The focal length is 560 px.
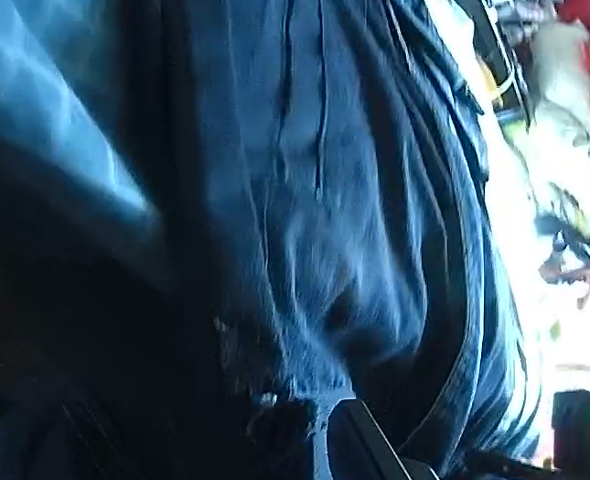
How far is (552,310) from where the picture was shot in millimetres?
2054

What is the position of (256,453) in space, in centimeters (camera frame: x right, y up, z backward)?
(-0.6, -4.0, -10.0)

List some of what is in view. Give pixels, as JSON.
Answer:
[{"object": "bunched dark navy cloth garment", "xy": [281, 167]}]

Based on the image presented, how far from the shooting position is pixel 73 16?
0.368 feet

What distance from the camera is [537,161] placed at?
2014 mm

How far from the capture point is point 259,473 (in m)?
0.10

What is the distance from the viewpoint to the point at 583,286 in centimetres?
199.3

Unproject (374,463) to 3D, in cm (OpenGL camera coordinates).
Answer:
(1.5, -3.8, -9.1)

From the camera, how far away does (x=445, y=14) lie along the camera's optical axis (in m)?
1.05

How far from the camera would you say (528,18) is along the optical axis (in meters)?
2.02

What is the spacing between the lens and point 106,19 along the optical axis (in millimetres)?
122
